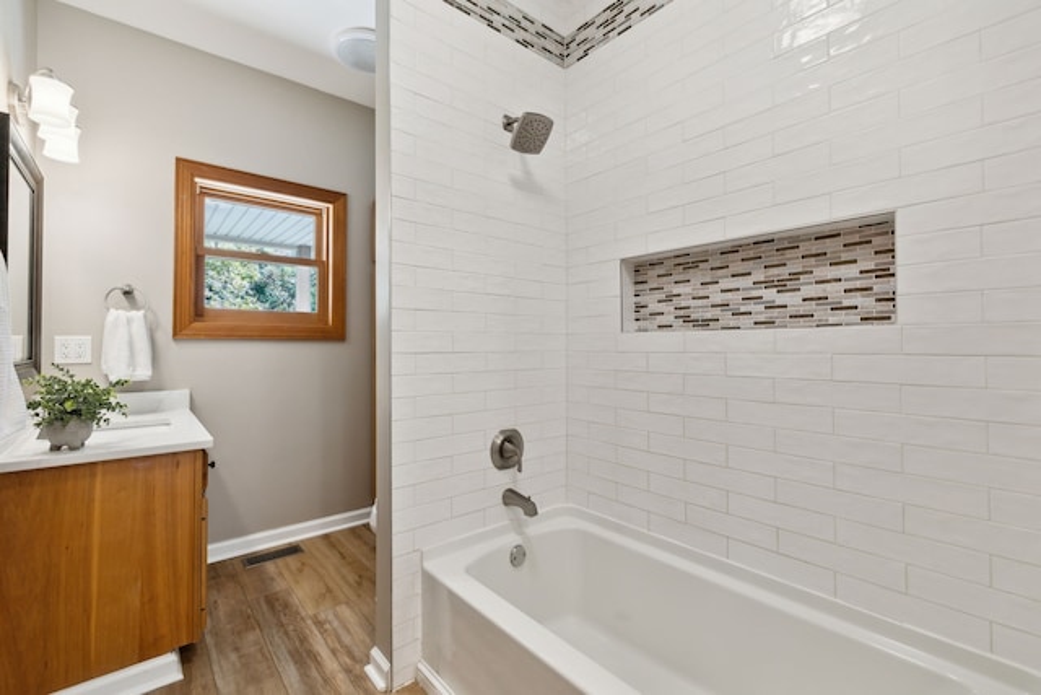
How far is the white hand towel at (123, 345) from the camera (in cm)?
216.2
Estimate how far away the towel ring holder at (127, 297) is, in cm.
227.1
